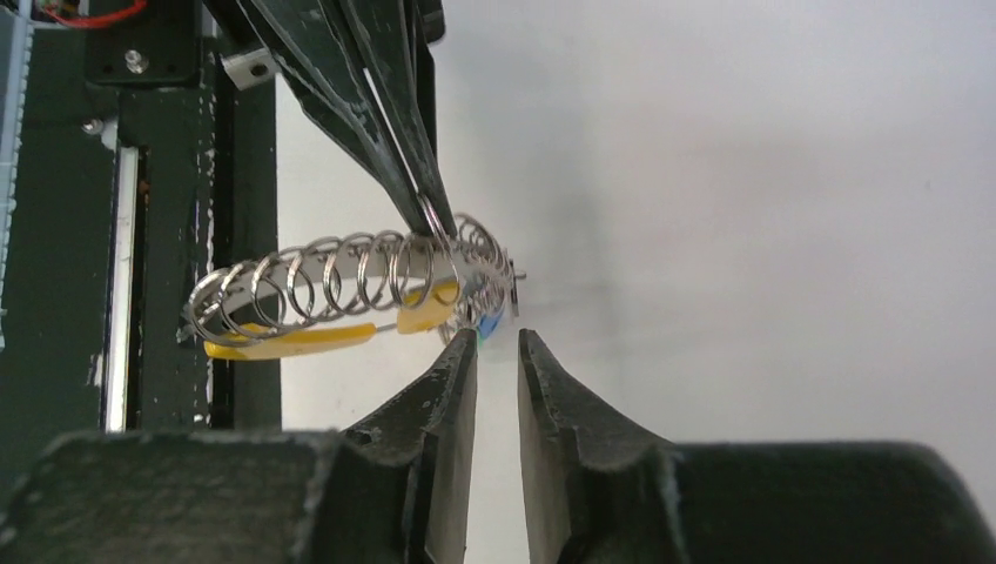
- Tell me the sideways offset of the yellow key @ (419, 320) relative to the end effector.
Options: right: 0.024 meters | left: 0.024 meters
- left: 0.024 meters
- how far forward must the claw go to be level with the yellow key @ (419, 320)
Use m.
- 0.009 meters.
